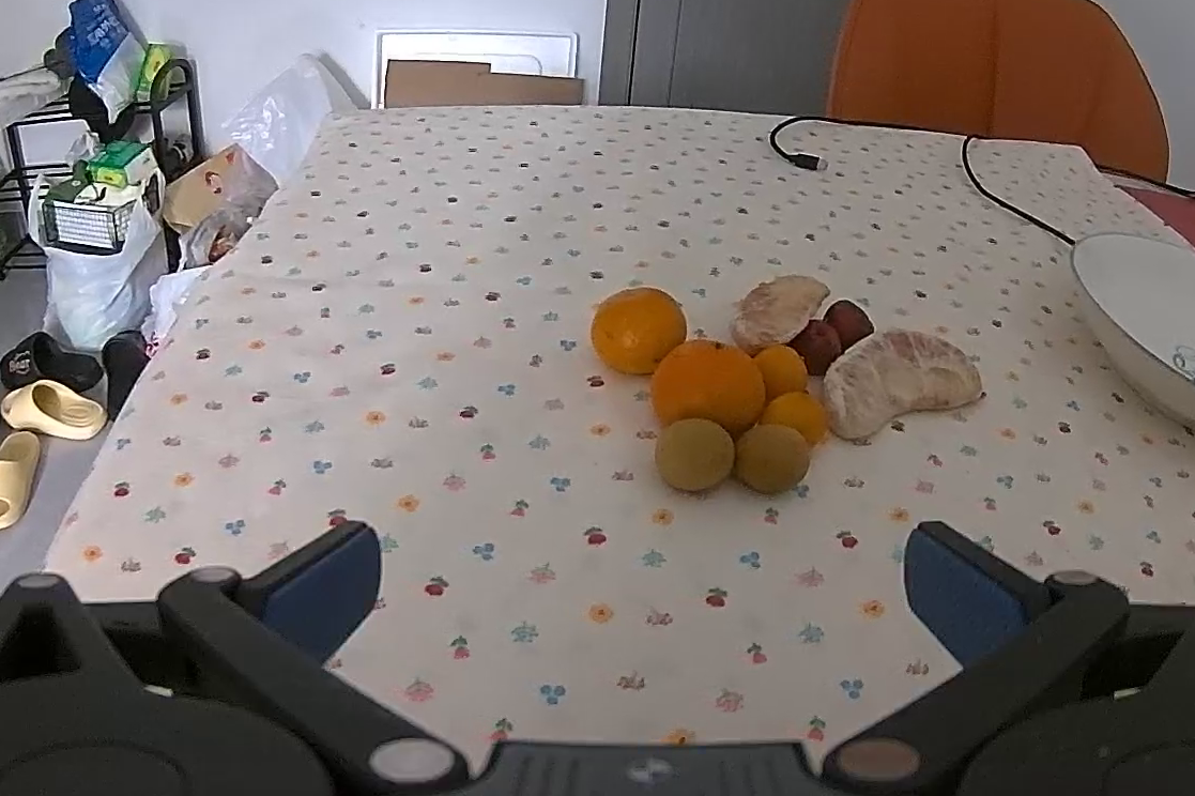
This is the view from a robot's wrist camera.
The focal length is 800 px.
### Considering the gripper fingers open to 0.04 m, is the dull-skinned yellow-green fruit seen at (693,453) too wide to fit between them? Yes or no?
No

### Is the round fruit seen at (710,380) under 0.05 m wide? Yes or no?
Yes

### what's the camera-frame offset from the round fruit seen at (710,380) to the dull-skinned yellow-green fruit seen at (693,453) (left/right, up/down, forward/back)?
Left 0.007 m / down 0.025 m / back 0.017 m

